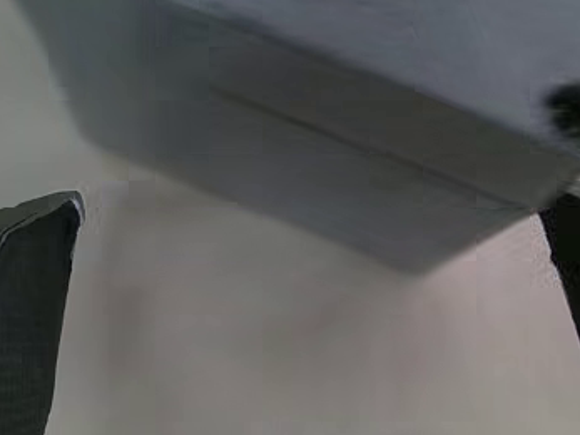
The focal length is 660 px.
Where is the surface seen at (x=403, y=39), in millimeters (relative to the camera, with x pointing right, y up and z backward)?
(13, 20, -72)

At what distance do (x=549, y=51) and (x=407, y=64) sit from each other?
1.7 cm

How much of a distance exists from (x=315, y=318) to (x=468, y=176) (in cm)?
4.6

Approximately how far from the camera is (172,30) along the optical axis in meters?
0.076

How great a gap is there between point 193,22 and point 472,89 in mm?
32

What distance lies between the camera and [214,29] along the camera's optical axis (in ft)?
0.238

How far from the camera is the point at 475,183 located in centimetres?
8.5

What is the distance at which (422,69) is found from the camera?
7.1 centimetres

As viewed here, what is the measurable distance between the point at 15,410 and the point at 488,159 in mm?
63

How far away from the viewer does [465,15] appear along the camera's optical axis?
74 millimetres

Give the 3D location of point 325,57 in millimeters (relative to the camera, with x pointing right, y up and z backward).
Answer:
(4, 18, -71)

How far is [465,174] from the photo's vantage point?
84mm

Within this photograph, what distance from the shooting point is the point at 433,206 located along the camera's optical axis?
0.097 m

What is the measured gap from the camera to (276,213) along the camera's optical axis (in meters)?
0.122

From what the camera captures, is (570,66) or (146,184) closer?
(570,66)

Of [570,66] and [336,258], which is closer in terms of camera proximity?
[570,66]

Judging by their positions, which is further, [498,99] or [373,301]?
[373,301]

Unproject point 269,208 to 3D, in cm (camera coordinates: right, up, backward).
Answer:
(-0.4, 0.2, -12.2)

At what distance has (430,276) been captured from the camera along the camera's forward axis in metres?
0.120
